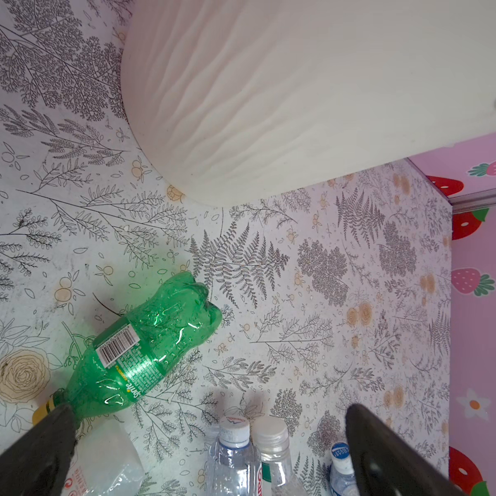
[request] If you ran np.flipud on the photo, which side would the green bottle near [139, 348] appear on, left or right?
1. left
2. right
[reply] 1. left
[request] If someone blew on the green bottle near [139, 348] from the side facing the middle of the photo, which way would it drift in the image, left or right?
1. left
2. right
[reply] 1. left
[request] Treating the image as a 2D array with row 0 at the bottom, is the white-capped bottle near [275, 431] in a higher-numbered row than the green bottle near [139, 348]?
1. no
2. yes
[reply] 1. no
